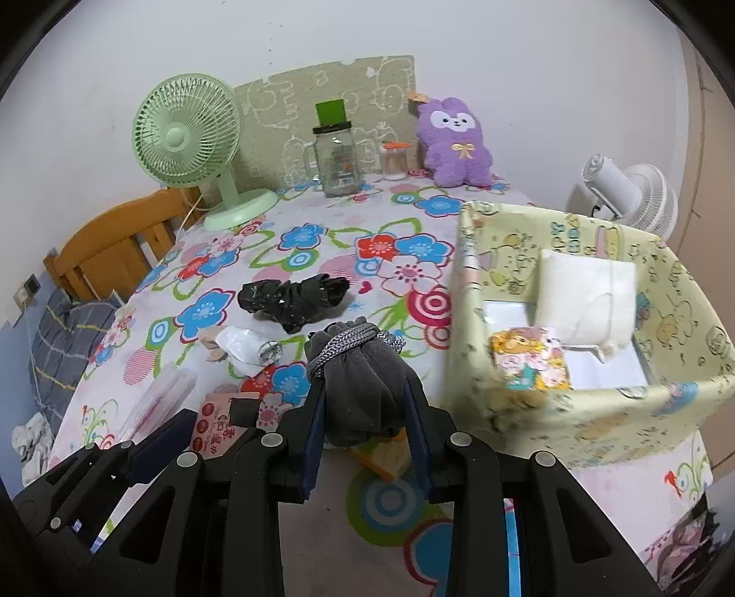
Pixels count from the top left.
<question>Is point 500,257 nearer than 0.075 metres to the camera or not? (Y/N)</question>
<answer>N</answer>
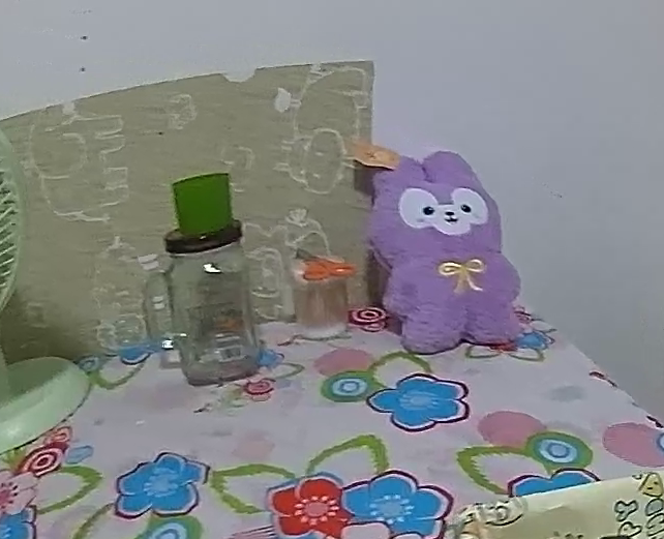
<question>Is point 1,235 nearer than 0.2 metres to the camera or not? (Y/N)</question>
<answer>N</answer>
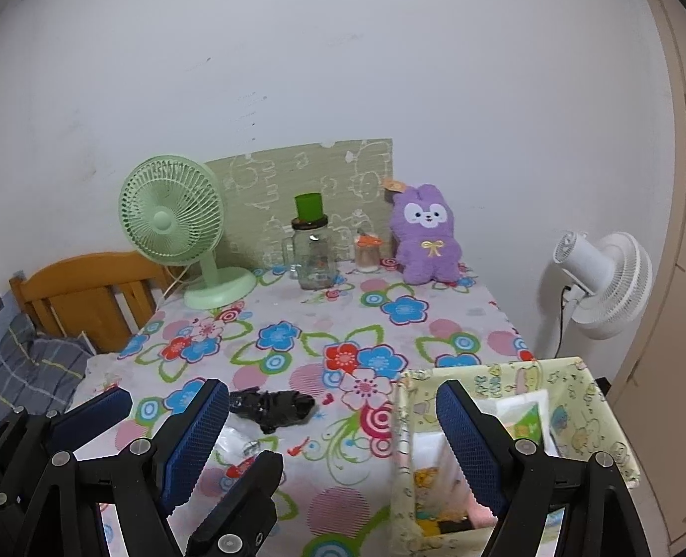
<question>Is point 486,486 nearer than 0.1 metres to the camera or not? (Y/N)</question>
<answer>Y</answer>
